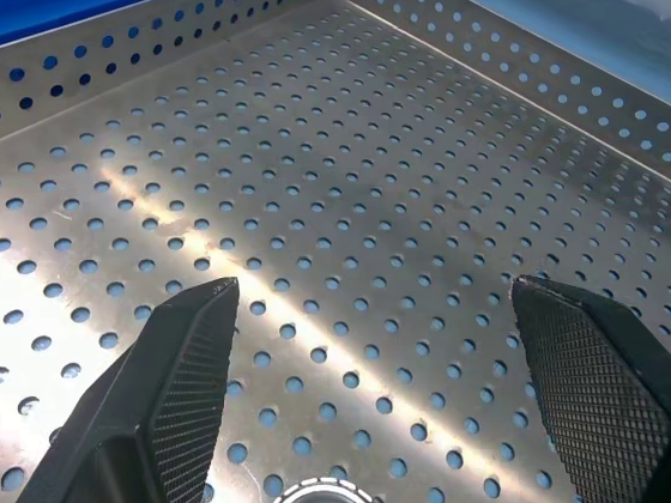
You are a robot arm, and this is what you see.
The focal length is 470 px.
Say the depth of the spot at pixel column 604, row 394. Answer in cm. 7.2 centimetres.
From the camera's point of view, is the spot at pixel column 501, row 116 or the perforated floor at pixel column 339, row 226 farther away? The spot at pixel column 501, row 116.
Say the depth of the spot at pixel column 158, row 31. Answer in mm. 267 millimetres.
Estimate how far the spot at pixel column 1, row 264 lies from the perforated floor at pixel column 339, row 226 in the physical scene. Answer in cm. 15.3 centimetres.
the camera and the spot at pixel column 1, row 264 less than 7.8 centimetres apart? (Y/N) N.
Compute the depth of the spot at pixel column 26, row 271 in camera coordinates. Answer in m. 0.190 metres.
